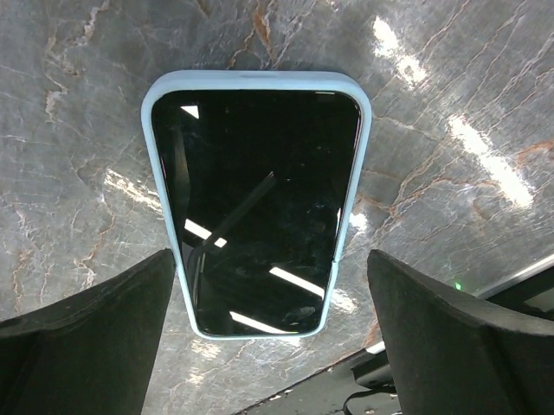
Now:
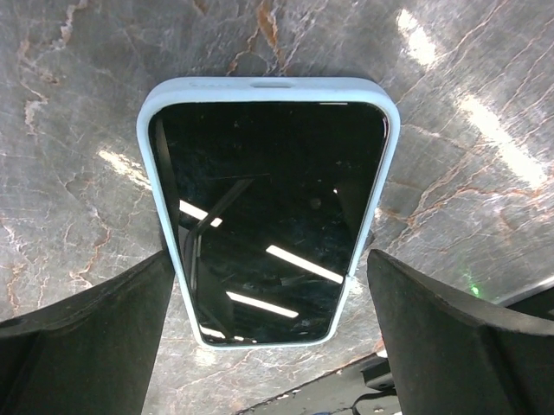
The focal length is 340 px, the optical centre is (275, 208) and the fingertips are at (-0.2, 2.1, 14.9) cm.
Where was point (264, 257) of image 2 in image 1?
[255, 241]
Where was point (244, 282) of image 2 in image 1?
[237, 266]
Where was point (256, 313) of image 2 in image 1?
[249, 301]
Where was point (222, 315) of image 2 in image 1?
[217, 303]
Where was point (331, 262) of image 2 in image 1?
[318, 247]
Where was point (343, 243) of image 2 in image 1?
[327, 227]
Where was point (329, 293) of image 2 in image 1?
[317, 281]
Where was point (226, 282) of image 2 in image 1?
[220, 267]
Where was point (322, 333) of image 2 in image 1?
[313, 324]
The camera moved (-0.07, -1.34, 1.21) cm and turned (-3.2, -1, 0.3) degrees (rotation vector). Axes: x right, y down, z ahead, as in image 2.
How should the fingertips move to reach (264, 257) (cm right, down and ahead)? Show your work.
In image 1: (255, 241)
Lens distortion: small
With the camera's turn undone = (255, 241) rotated by (3.2, 1, -0.3) degrees = (261, 222)
Disparity in y = 222 - 257 = -35 px
Pixels from centre = 222 - 208 = 14 px
Depth = (focal length * move down - pixels from centre * move ahead) / disparity = (340 * (-1.34) - 14 * 1.21) / (-35) = (-455.6 - 16.94) / (-35) = -472.54 / (-35) = 13.5 cm
Right of the camera = (x - centre x) * depth / focal length = (264 - 275) * 13.5 / 340 = -0.4 cm
Down from the camera = (y - centre y) * depth / focal length = (257 - 208) * 13.5 / 340 = 1.9 cm
Offset = (right, down, depth) - fingertips = (-0.4, 1.9, 13.5) - (-0.2, 2.1, 14.9) = (-0.2, -0.2, -1.4) cm
Would the fingertips close on that exact spot? maybe
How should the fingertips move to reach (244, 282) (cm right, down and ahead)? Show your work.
In image 1: (237, 266)
Lens distortion: small
With the camera's turn undone = (237, 266) rotated by (3.2, 1, -0.3) degrees = (244, 247)
Disparity in y = 247 - 282 = -35 px
Pixels from centre = 247 - 208 = 39 px
Depth = (focal length * move down - pixels from centre * move ahead) / disparity = (340 * (-1.34) - 39 * 1.21) / (-35) = (-455.6 - 47.19) / (-35) = -502.79 / (-35) = 14.4 cm
Right of the camera = (x - centre x) * depth / focal length = (244 - 275) * 14.4 / 340 = -1.3 cm
Down from the camera = (y - centre y) * depth / focal length = (282 - 208) * 14.4 / 340 = 3.1 cm
Offset = (right, down, depth) - fingertips = (-1.3, 3.1, 14.4) - (-0.2, 2.1, 14.9) = (-1.1, 1.0, -0.5) cm
Would the fingertips close on that exact spot? yes
